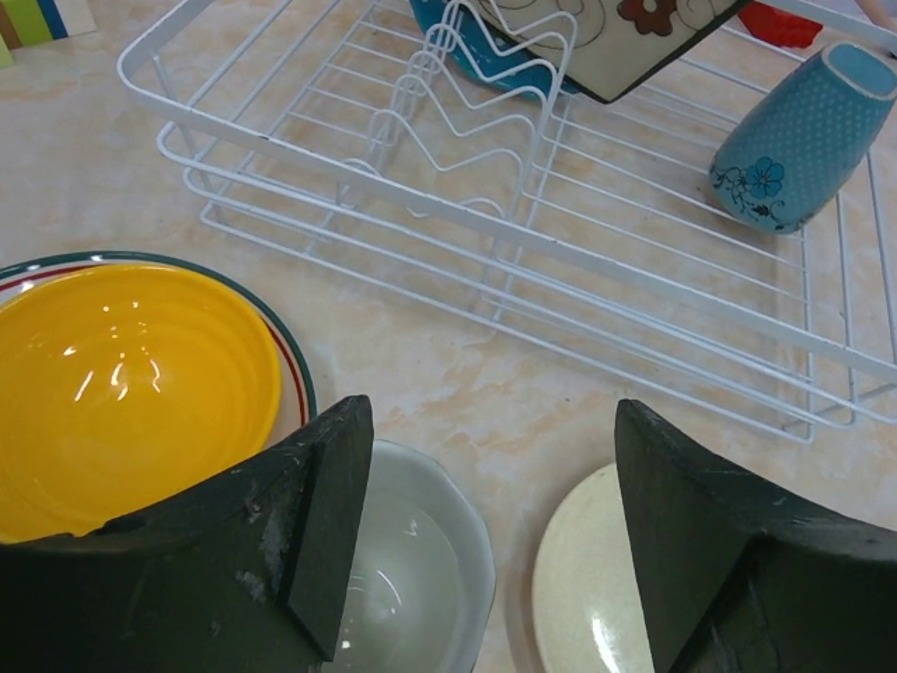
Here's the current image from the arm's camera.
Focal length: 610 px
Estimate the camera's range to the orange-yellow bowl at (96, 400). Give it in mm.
252 millimeters.
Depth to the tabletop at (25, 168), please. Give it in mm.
That's 350 millimeters.
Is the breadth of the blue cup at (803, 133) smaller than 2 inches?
nope
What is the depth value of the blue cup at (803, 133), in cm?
Depth: 36.9 centimeters.
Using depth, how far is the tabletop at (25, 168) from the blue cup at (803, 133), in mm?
Looks like 465 millimeters.
